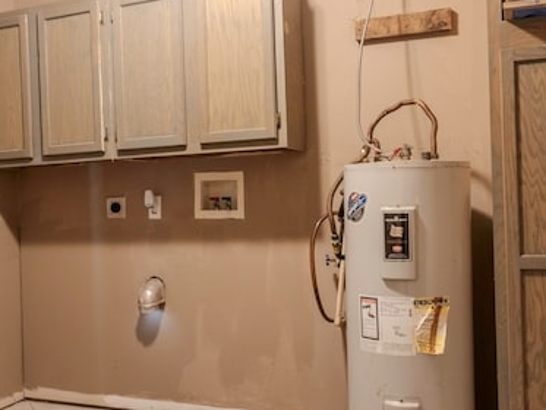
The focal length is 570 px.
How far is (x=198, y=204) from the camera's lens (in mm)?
3152

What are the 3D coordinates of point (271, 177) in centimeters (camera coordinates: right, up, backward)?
(-1, 14, -301)

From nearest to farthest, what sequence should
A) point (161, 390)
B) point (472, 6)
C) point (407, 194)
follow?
point (407, 194) < point (472, 6) < point (161, 390)

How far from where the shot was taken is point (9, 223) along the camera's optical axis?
3480 millimetres

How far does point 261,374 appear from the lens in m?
3.05

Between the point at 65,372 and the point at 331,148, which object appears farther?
the point at 65,372

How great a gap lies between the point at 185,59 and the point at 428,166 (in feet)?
4.33

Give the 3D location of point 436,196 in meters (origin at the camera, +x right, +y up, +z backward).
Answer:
(0.63, 0.03, -2.21)

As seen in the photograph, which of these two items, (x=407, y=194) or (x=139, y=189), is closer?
(x=407, y=194)

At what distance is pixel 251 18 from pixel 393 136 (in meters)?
0.89

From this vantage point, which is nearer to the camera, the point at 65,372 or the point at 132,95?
the point at 132,95

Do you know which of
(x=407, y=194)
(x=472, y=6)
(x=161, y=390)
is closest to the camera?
(x=407, y=194)

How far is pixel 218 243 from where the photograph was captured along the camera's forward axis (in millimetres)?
3129

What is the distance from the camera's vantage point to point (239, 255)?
309 cm

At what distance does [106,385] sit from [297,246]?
1478 mm

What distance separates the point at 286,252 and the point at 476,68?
1290 millimetres

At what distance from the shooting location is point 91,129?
2.98 metres

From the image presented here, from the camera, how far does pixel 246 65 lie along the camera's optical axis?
8.88 ft

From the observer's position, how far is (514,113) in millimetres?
2103

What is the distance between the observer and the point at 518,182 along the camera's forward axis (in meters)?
2.11

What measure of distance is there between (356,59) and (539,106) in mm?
1002

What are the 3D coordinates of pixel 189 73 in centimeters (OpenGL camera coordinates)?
(-41, 65, -278)

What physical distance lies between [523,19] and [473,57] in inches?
22.0
